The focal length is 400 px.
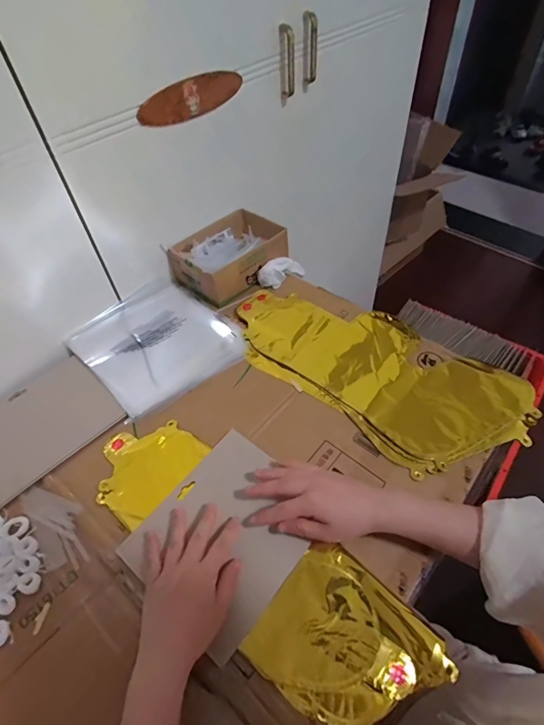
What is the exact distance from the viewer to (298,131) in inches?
46.28

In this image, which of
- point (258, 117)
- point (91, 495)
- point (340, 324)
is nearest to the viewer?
point (91, 495)

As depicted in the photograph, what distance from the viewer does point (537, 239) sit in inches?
90.04

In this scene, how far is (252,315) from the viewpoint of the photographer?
0.662m

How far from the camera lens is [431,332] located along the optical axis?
102.5cm

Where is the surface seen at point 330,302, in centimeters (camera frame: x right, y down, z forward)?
(10.2, -10.6, 69.4)

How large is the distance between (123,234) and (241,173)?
0.793 meters

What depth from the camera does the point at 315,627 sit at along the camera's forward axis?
39.0 centimetres

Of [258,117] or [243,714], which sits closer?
[243,714]

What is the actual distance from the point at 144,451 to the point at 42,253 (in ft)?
1.150

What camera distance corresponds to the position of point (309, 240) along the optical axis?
147.6 centimetres

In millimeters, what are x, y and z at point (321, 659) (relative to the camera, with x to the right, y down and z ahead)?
(47, 281, 374)

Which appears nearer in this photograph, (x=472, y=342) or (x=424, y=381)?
(x=424, y=381)

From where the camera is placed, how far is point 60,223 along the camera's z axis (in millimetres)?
613

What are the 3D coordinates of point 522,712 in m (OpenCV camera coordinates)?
(0.187, 0.261, 0.295)

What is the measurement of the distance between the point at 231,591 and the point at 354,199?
4.100 feet

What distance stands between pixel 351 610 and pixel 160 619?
18.6 cm

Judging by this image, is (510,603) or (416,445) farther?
(416,445)

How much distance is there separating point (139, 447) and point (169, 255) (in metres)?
0.357

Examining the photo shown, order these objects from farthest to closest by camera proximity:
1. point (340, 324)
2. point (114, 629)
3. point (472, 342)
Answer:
point (472, 342), point (340, 324), point (114, 629)

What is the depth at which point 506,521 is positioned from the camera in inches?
15.23

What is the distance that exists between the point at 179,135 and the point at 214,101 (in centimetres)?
71.5

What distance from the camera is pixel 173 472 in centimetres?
49.7
